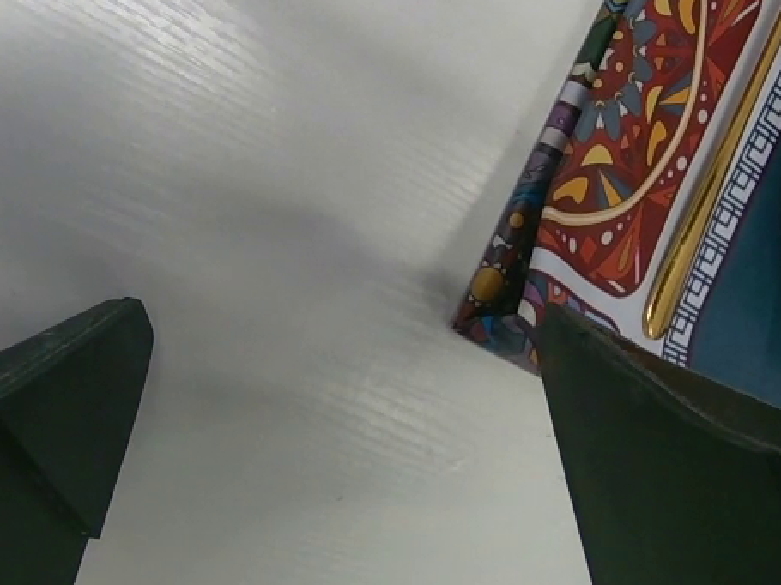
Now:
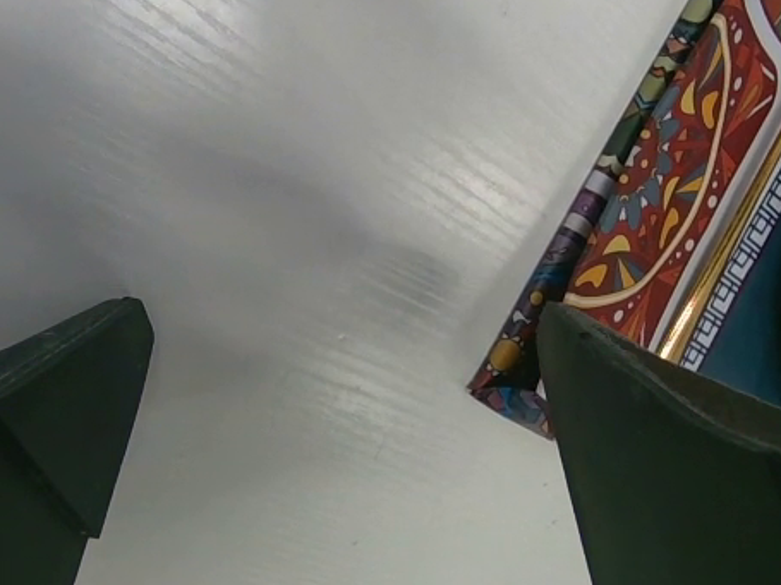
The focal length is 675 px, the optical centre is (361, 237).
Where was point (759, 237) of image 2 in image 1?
[759, 156]
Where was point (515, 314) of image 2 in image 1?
[495, 240]
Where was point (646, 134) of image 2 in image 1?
[618, 35]
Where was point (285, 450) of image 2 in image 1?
[251, 389]
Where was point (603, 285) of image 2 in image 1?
[585, 201]
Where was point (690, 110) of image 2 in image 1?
[666, 11]
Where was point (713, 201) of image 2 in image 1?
[703, 116]
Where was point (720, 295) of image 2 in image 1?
[721, 220]
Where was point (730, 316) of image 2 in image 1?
[735, 243]
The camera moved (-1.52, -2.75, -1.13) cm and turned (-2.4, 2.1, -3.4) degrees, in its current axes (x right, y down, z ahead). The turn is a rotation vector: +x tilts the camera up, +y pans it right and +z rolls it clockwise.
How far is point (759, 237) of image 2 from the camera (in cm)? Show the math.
Same point in image 1: (759, 156)
Lens distortion: small
With the camera's turn undone = (759, 156) rotated by (2.4, -2.1, 3.4) degrees = (733, 152)
Shift in y = 152 - 237 = -85 px
Pixels from centre = 152 - 237 = -85 px
Depth = (focal length · move down - pixels from centre · move ahead) / shift = (675 · (-2.75) - (-85) · (-1.13)) / (-85) = (-1856.25 - 96.05) / (-85) = -1952.3 / (-85) = 23.0 cm
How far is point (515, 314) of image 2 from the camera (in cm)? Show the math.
Same point in image 1: (495, 240)
Lens distortion: small
With the camera's turn undone = (495, 240) rotated by (2.4, -2.1, 3.4) degrees = (470, 219)
Shift in y = 219 - 314 = -95 px
Pixels from centre = 219 - 237 = -18 px
Depth = (focal length · move down - pixels from centre · move ahead) / shift = (675 · (-2.75) - (-18) · (-1.13)) / (-95) = (-1856.25 - 20.34) / (-95) = -1876.59 / (-95) = 19.8 cm
